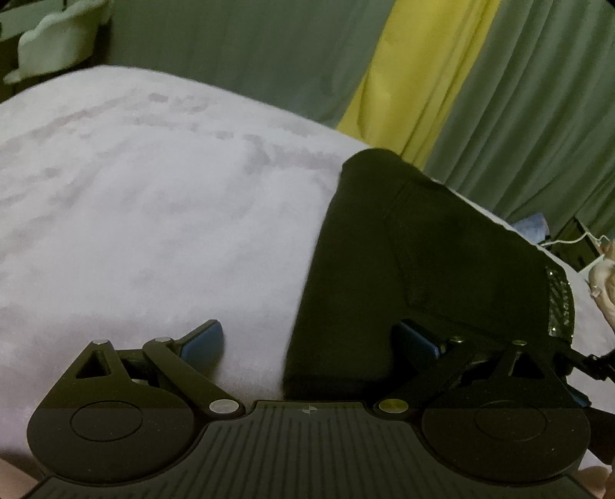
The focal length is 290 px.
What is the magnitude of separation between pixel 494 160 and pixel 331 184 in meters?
1.009

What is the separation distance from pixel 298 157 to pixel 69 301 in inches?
10.54

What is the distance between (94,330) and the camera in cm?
12.6

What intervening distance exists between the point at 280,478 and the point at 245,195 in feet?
0.754

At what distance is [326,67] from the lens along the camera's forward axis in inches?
32.69

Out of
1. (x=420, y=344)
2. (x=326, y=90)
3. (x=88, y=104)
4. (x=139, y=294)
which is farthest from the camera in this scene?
(x=326, y=90)

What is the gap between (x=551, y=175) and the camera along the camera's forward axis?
897 millimetres

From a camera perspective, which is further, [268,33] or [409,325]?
[268,33]

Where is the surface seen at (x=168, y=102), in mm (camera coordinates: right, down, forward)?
(-198, -213, 324)

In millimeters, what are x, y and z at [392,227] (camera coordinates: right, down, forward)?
(63, -21, 212)

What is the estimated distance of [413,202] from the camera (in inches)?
9.31

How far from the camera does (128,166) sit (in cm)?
22.2

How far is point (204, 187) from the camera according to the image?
235 mm

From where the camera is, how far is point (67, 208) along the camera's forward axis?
16.9cm

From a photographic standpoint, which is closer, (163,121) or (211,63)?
(163,121)

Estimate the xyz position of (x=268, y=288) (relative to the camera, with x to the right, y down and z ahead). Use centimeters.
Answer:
(-2.7, 2.2, 19.0)

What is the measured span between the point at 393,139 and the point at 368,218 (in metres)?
0.820

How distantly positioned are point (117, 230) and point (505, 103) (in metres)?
1.165

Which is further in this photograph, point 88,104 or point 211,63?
point 211,63

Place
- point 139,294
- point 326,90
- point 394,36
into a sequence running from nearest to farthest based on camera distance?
point 139,294 < point 394,36 < point 326,90

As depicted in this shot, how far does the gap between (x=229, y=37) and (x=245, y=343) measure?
1180mm

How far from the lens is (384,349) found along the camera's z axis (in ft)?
0.475

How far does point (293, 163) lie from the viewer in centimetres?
30.1
